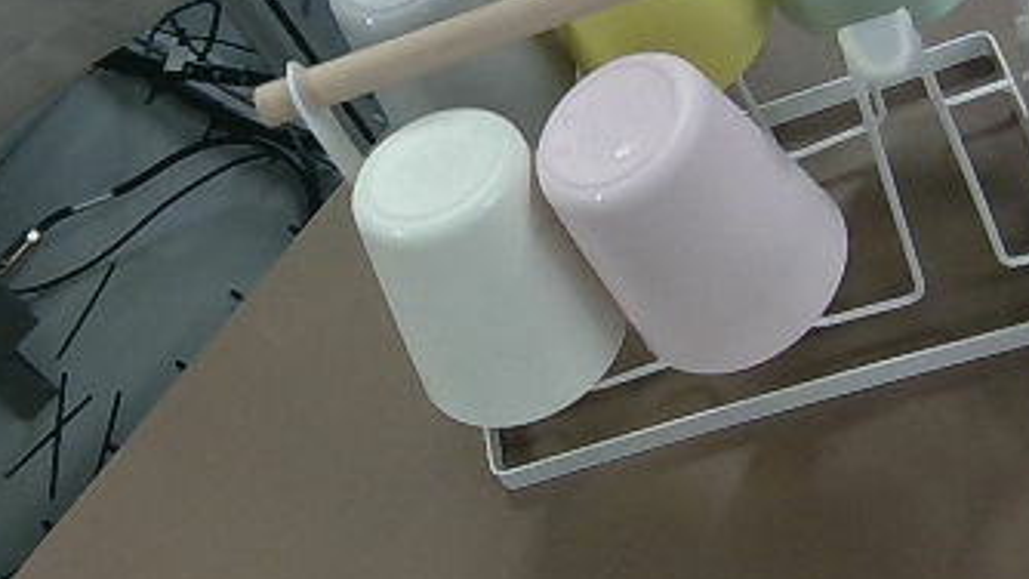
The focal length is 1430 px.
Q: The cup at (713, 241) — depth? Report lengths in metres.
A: 0.41 metres
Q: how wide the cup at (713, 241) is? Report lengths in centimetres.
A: 6 centimetres
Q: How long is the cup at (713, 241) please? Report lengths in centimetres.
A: 10 centimetres
